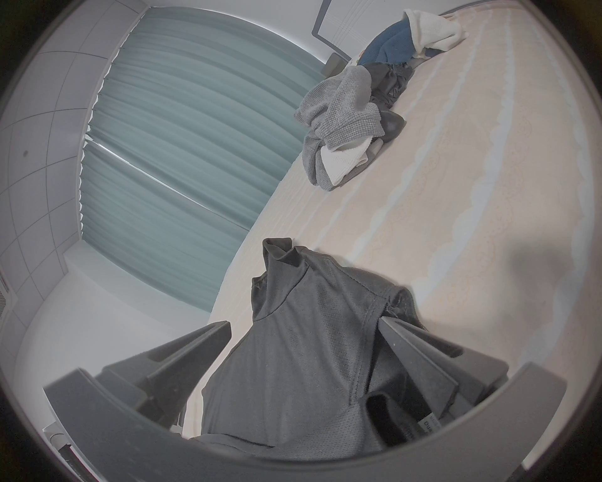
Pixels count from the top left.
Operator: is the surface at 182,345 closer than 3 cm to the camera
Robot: No.
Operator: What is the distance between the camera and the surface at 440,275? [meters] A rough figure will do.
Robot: About 0.08 m.
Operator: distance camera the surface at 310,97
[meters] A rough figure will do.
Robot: Around 0.24 m.
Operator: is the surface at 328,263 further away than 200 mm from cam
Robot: No.
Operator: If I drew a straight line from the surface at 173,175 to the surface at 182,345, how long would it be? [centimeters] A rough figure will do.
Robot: About 175 cm.
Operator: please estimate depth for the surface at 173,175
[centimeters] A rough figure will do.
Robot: Somewhere near 120 cm.
